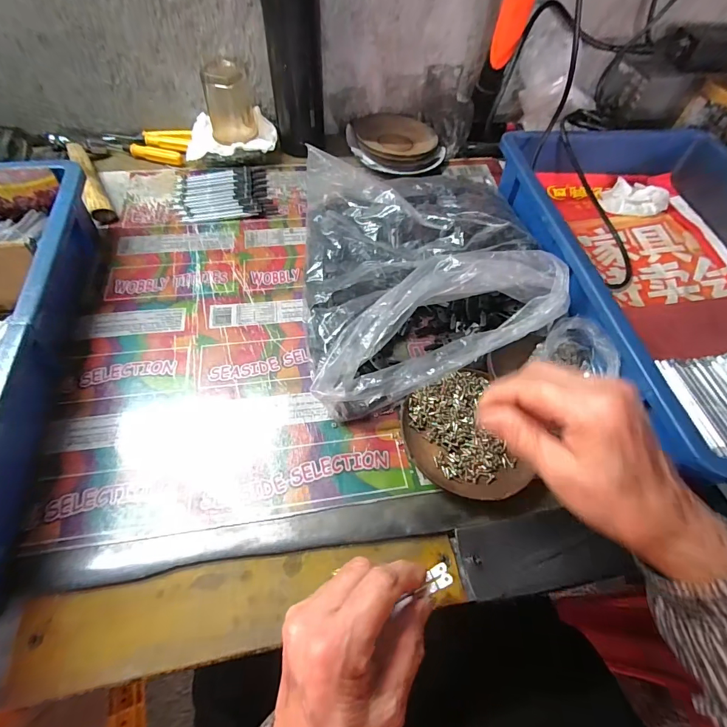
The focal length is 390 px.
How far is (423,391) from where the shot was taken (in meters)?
0.339

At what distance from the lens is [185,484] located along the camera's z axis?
0.992ft

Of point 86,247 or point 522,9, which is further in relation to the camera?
point 522,9

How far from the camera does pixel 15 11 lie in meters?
0.422

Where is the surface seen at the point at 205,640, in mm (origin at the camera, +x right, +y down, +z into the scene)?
(-102, 179, 251)

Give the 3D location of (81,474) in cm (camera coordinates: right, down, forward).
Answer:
(-22.3, 8.8, 30.9)

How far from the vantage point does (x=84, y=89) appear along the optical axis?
0.487 m

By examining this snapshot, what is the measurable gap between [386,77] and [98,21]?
0.349 metres

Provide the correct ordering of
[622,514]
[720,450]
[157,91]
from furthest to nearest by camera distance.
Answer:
1. [157,91]
2. [720,450]
3. [622,514]

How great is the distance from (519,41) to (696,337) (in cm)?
40.8

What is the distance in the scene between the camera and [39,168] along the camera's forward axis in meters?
0.375

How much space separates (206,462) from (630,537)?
11.27 inches

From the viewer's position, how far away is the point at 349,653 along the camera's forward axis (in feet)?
0.592

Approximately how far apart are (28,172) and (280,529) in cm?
41.2

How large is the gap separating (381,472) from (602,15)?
0.680 metres

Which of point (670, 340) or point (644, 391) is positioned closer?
point (644, 391)

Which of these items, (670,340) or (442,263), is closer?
(442,263)

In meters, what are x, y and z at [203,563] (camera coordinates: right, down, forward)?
(-0.112, 0.141, 0.274)

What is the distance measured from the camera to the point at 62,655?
24.2 centimetres

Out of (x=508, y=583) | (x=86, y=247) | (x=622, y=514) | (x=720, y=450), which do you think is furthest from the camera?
(x=86, y=247)

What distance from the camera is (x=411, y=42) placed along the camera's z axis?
1.699 ft

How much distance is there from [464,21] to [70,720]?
1.001m

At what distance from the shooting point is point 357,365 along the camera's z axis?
0.347 metres
